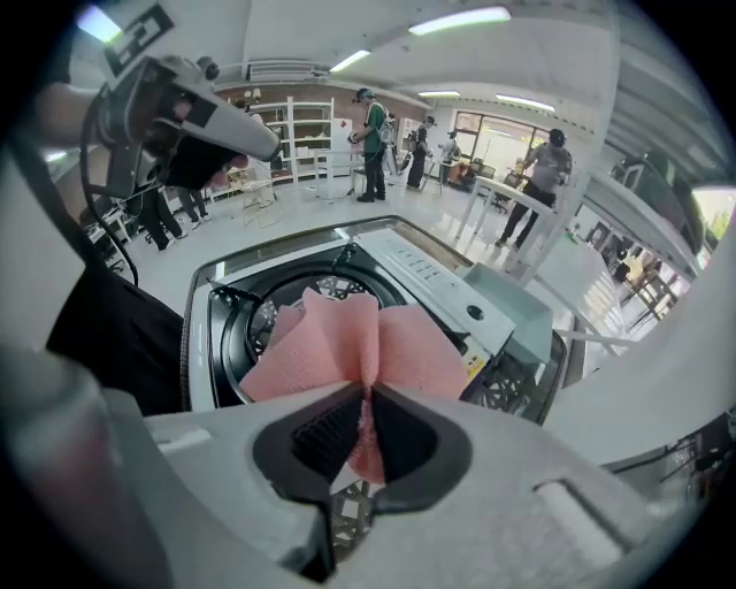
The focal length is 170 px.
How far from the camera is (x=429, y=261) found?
9.40 inches

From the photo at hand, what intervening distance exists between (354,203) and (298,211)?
2.827 ft

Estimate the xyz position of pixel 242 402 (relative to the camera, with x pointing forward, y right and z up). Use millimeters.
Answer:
(102, -98, -82)

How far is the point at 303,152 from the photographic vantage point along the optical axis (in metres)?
3.144

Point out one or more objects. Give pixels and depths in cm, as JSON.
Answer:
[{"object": "cloth", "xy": [344, 342], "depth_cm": 12.3}, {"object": "stove", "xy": [443, 283], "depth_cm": 20.9}]

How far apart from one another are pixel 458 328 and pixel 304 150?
15.540ft

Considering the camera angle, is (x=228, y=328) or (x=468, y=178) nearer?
(x=228, y=328)

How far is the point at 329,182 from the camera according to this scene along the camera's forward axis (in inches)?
93.12

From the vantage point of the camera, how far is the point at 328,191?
8.241 feet

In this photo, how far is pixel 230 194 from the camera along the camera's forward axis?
279.4 cm

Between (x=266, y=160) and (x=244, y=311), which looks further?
(x=244, y=311)

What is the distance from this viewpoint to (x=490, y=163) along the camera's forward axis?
3372 mm

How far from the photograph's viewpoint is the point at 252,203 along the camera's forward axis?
232.5cm

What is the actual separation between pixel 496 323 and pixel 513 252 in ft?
8.449

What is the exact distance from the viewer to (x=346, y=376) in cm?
11.5

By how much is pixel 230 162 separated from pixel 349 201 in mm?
2759

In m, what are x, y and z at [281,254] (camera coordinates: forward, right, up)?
(0.379, -0.210, 0.096)

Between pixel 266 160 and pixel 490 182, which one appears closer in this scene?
pixel 266 160
